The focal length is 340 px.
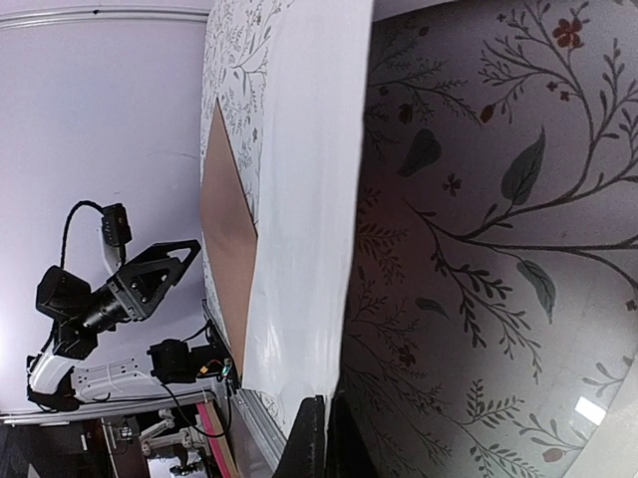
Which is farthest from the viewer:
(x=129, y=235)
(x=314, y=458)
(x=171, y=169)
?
(x=171, y=169)

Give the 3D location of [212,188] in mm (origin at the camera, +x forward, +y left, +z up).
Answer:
(605, 200, 90)

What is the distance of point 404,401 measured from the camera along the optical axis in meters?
0.19

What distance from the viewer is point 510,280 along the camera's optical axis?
12.6 centimetres

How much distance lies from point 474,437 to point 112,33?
92.8 cm

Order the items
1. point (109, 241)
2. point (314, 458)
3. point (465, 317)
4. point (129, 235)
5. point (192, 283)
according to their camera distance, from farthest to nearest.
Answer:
1. point (192, 283)
2. point (129, 235)
3. point (109, 241)
4. point (465, 317)
5. point (314, 458)

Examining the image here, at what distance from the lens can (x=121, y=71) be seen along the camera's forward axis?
629 mm

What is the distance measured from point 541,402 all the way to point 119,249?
1.478 feet

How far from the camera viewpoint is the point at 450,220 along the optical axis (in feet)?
0.50

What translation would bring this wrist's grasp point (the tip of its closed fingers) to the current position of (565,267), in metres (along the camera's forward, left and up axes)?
(0.010, -0.089, 0.041)

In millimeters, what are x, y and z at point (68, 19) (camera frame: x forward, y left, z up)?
(520, 583, 503)

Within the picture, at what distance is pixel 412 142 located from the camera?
170mm

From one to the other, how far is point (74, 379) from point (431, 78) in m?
0.77

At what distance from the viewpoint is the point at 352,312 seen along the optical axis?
0.23 m

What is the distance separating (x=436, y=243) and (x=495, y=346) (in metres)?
0.06

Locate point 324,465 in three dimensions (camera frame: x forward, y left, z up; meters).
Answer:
(0.063, -0.001, -0.050)

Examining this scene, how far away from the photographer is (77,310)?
0.37 metres

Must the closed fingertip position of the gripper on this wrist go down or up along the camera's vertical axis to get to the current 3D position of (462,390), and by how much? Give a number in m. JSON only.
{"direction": "down", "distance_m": 0.025}

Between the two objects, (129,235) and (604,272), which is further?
(129,235)

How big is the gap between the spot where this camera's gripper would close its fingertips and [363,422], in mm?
166

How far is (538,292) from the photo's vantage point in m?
0.11

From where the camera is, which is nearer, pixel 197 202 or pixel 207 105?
pixel 207 105

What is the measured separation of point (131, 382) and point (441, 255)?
653 mm

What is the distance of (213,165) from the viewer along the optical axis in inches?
23.15

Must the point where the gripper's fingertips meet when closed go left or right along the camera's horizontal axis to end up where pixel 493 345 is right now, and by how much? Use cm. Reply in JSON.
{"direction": "right", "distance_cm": 7.6}

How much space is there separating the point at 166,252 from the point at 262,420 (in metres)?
0.30

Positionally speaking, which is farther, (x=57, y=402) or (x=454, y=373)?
(x=57, y=402)
